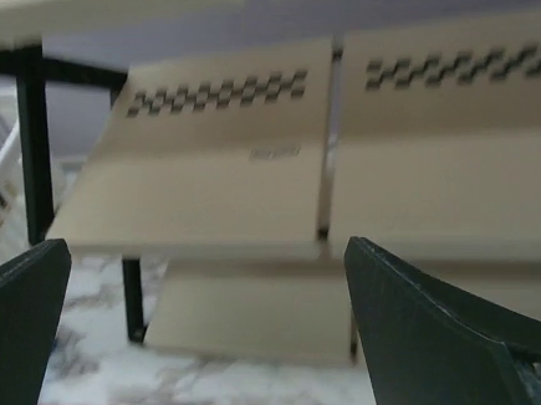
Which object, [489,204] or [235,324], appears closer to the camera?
[489,204]

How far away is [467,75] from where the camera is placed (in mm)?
434

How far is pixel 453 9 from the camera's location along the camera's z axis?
54.2cm

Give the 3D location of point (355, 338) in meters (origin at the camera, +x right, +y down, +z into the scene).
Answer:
(0.087, 0.141, 0.523)

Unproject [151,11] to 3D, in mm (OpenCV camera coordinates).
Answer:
(-53, -85, 210)

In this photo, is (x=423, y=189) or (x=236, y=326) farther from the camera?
(x=236, y=326)

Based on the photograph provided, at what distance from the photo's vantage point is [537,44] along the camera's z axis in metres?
0.44

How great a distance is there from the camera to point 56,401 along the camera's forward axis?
1.853ft

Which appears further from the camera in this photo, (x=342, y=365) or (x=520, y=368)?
(x=342, y=365)

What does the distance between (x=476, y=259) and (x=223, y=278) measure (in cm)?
33.2

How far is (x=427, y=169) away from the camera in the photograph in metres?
0.38

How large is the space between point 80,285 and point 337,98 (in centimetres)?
44.1

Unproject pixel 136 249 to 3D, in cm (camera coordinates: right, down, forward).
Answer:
(-10.7, 3.7, 38.3)

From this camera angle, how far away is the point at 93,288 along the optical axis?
0.66 meters

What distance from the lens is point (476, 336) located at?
3.09 inches

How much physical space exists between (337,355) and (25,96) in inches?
15.36

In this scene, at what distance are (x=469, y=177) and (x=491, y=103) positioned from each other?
84 millimetres

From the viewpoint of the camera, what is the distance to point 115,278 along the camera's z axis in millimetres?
661

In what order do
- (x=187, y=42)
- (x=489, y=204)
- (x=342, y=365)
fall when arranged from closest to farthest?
(x=489, y=204)
(x=342, y=365)
(x=187, y=42)

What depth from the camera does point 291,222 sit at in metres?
0.37

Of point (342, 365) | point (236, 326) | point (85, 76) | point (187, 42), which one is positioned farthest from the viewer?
point (187, 42)

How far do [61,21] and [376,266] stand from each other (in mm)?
187

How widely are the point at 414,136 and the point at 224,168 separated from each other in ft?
0.52
